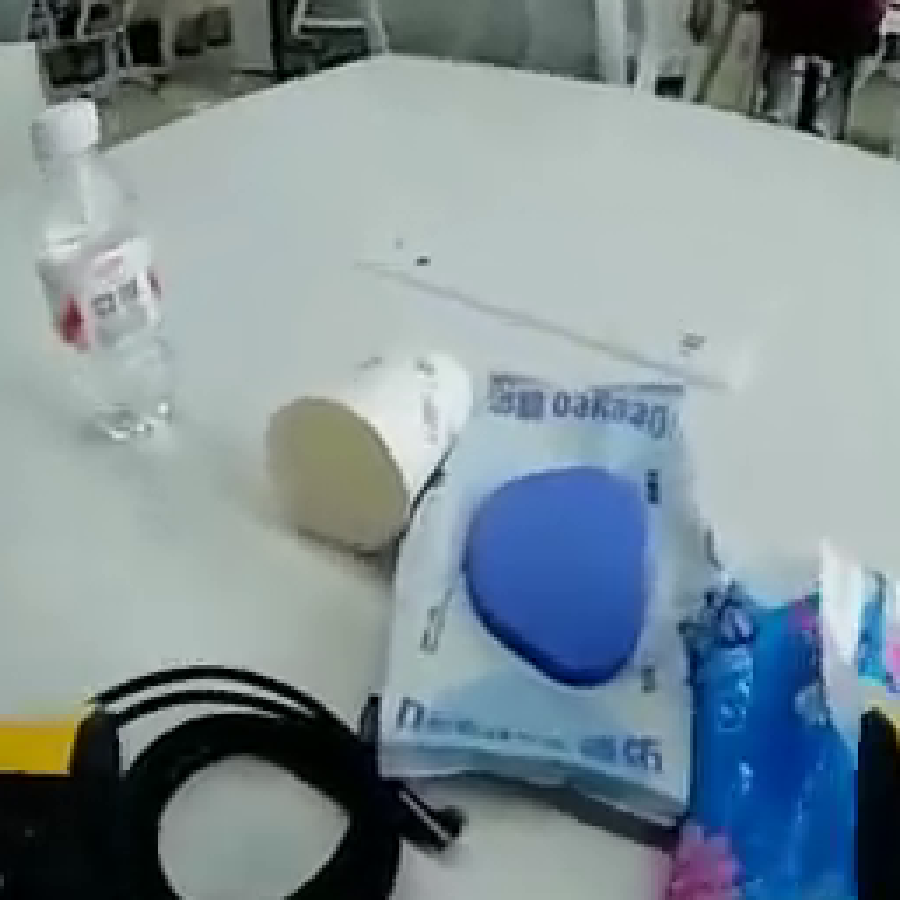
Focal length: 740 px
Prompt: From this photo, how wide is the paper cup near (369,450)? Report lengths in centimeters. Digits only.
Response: 6.5

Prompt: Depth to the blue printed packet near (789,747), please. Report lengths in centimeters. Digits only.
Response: 20.8

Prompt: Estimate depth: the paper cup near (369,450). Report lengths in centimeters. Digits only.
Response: 29.3

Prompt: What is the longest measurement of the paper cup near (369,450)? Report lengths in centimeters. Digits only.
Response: 9.4

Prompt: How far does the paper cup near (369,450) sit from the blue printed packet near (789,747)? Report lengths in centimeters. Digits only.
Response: 19.3

